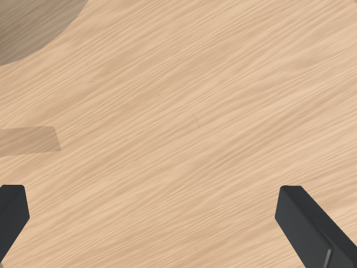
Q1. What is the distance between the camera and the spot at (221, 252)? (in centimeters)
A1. About 23.5 centimeters.

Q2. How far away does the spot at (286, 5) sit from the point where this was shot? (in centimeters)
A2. About 20.2 centimeters.

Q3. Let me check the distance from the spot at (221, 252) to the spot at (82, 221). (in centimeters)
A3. About 11.8 centimeters.

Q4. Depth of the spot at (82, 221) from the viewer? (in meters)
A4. About 0.232 meters.

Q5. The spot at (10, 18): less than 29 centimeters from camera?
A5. Yes.

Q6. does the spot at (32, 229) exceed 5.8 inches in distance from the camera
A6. Yes.

